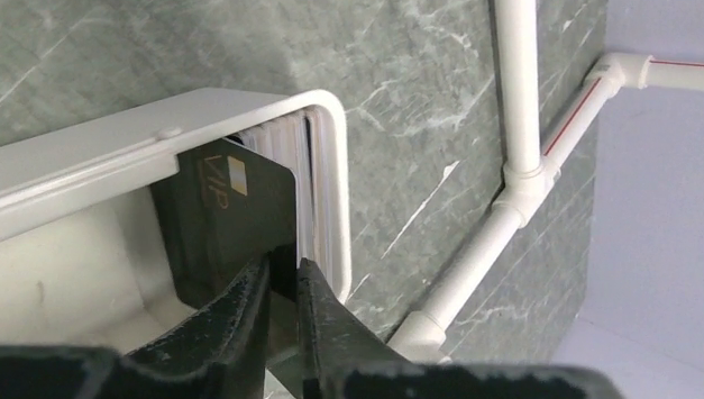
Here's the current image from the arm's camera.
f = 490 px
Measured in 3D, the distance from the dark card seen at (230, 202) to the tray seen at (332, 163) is four centimetres.
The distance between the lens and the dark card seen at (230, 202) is sixteen centimetres.
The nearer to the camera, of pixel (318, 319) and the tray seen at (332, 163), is pixel (318, 319).
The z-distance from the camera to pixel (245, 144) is sixteen centimetres.
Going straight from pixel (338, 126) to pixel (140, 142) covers seven centimetres.
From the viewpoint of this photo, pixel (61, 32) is fifteen centimetres away.
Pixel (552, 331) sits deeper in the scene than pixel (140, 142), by sixty-six centimetres.
